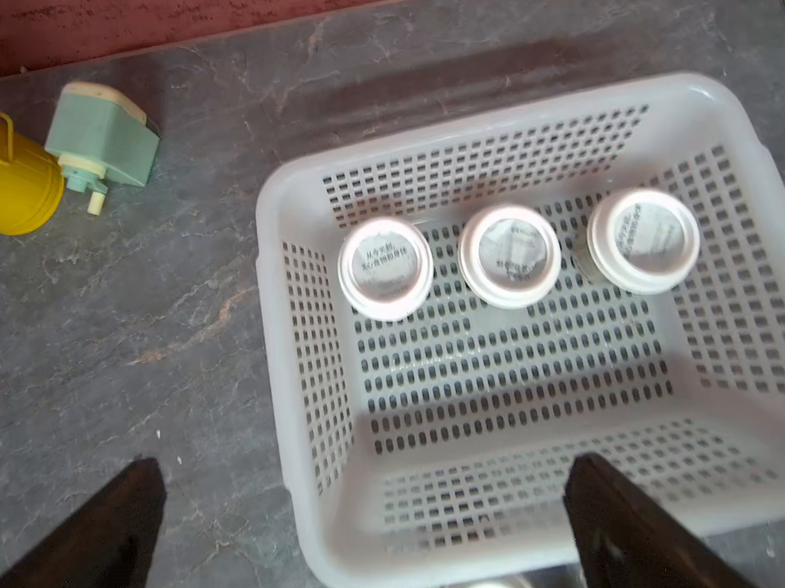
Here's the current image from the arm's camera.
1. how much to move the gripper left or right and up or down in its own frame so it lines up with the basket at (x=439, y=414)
Shift 0.063 metres right and 0.205 metres down.
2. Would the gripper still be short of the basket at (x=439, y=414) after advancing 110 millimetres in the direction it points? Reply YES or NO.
YES
